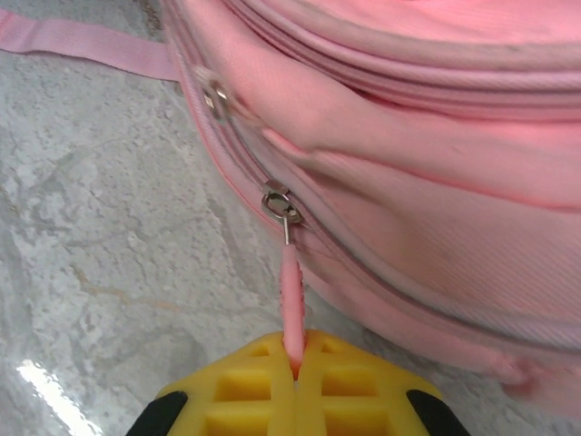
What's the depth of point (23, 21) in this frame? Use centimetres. 19.4 cm
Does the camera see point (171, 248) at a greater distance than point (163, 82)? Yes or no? no
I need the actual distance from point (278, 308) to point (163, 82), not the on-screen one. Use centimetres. 13.0 cm
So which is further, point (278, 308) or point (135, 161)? point (135, 161)
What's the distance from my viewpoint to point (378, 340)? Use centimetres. 13.8 cm
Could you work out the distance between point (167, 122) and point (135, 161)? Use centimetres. 2.6 cm
